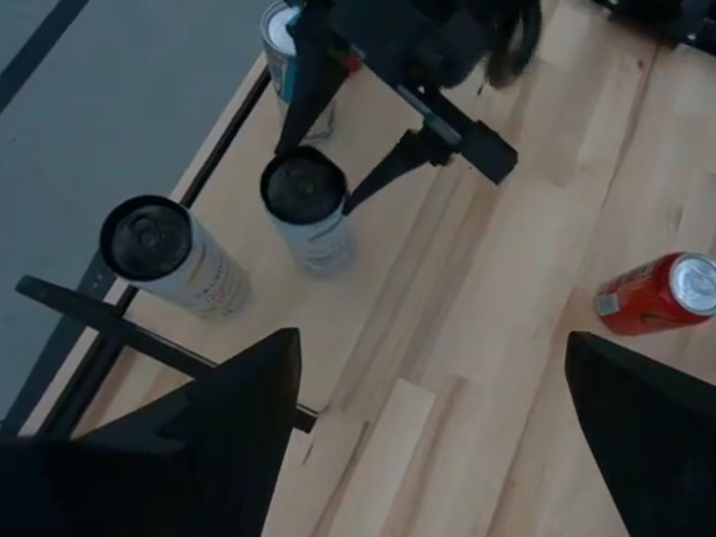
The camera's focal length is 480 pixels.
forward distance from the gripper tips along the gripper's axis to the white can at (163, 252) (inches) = 7.0
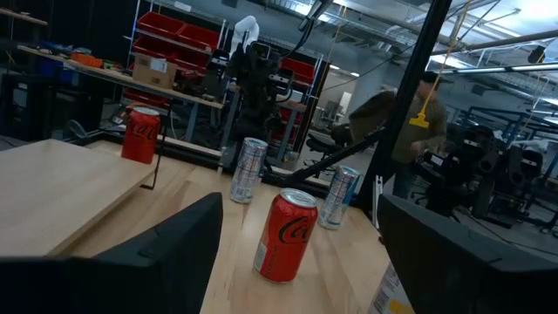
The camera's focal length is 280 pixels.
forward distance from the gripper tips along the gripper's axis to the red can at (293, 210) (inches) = 8.8
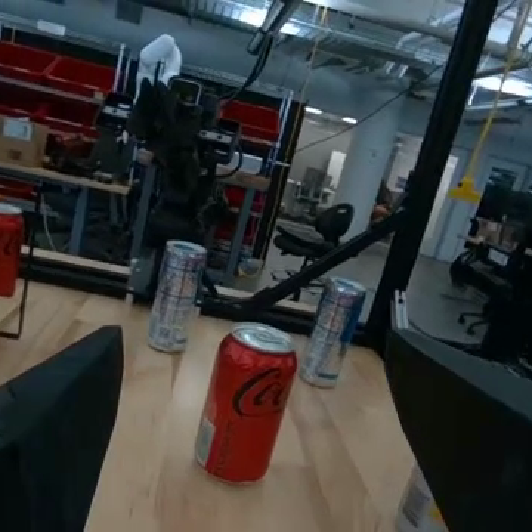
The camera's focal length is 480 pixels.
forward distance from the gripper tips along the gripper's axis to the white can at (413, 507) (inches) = 7.5
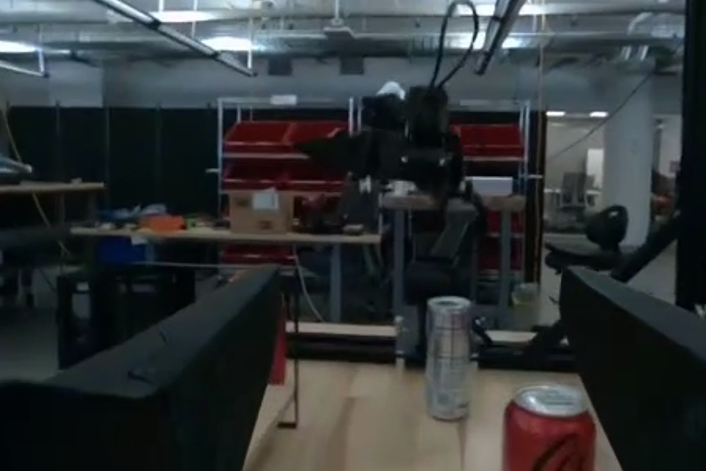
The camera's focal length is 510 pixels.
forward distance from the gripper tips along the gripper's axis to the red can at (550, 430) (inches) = 7.0
